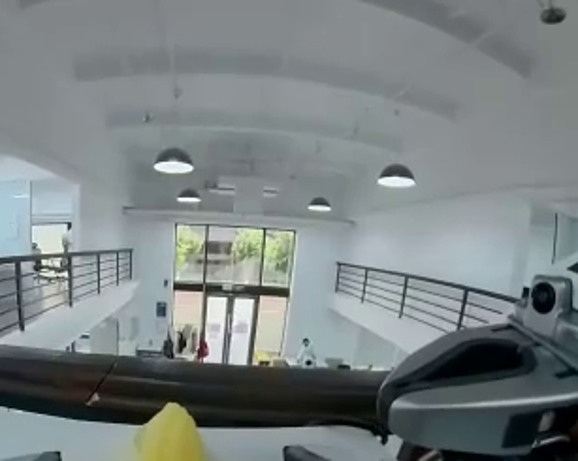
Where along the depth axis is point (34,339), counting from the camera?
2.08 m.
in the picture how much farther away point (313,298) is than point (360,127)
2.79 m.
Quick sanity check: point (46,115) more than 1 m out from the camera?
Yes.
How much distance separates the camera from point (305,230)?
8.20 m.
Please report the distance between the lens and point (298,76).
4.06 m.
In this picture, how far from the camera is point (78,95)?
3.42 m.
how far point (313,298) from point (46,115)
7.35 m.
